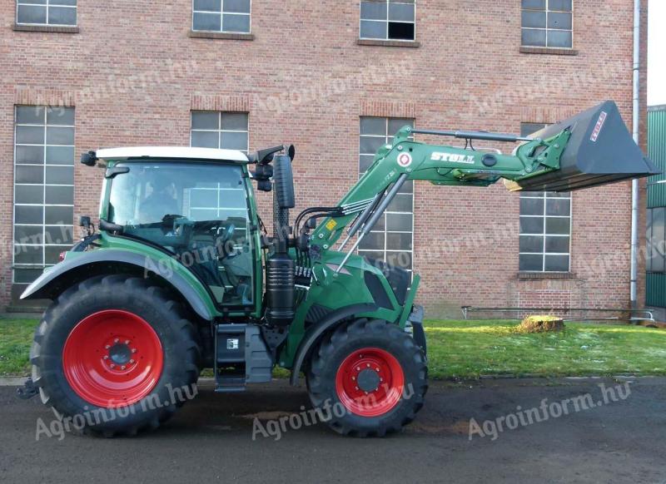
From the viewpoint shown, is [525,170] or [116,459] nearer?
[116,459]

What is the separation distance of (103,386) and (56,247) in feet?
27.6

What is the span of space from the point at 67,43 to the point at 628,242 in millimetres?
12556

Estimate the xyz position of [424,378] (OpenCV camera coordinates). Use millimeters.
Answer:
(813, 1221, 5695)

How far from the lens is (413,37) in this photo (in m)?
13.7

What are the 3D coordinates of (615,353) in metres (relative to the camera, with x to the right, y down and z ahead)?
(4.33, 1.72, 9.80)

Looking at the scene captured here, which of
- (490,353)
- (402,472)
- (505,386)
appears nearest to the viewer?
(402,472)

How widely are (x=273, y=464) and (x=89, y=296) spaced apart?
210 centimetres

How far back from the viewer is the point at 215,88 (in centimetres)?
1313

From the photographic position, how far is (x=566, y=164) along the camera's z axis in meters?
6.02

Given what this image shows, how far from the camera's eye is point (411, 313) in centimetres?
673

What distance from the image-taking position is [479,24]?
13664 millimetres

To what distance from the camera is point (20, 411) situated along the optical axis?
6.38 meters

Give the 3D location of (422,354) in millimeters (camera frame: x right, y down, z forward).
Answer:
(824, 1038, 5879)

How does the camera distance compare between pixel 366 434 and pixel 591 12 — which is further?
pixel 591 12

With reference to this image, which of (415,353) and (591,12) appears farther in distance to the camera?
(591,12)

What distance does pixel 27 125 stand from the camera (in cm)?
1298

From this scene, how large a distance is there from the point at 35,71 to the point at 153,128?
8.45 ft

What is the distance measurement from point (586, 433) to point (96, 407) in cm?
446

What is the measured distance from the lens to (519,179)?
21.4 feet

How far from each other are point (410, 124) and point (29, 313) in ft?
28.8

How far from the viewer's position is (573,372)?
8500 millimetres

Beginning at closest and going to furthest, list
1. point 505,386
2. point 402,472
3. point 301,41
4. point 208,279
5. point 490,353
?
point 402,472 < point 208,279 < point 505,386 < point 490,353 < point 301,41
